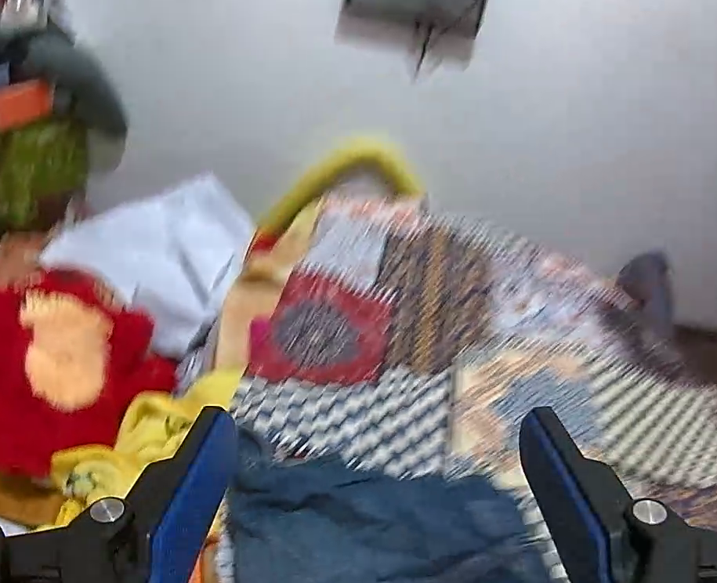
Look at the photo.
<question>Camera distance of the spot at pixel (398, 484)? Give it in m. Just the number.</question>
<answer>0.36</answer>
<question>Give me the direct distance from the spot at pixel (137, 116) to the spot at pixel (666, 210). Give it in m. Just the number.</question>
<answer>1.99</answer>
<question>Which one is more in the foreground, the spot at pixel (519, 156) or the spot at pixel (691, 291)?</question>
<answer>spot at pixel (519, 156)</answer>
